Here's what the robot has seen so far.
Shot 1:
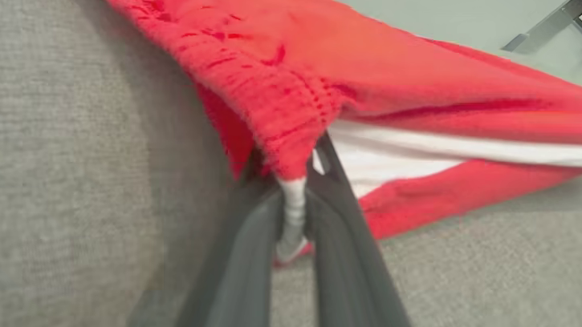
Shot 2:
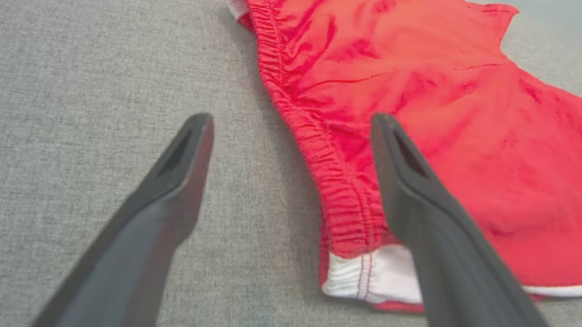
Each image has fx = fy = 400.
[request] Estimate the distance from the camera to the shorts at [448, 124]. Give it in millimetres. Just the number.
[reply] 245
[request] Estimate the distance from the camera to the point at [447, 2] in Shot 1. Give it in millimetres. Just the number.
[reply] 803
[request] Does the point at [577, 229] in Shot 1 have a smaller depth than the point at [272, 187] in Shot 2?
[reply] no
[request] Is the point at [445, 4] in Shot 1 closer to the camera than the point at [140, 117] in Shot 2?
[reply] no
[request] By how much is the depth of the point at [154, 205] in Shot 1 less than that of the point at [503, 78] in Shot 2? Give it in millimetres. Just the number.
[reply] 190
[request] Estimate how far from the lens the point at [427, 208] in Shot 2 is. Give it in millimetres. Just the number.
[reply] 77
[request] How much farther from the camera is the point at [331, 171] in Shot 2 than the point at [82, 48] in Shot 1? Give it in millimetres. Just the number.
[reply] 41
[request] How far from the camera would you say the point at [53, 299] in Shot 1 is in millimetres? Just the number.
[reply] 86
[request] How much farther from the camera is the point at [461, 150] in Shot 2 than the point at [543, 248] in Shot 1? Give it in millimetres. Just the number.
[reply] 41
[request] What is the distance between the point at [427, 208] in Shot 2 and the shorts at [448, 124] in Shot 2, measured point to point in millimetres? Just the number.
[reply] 186
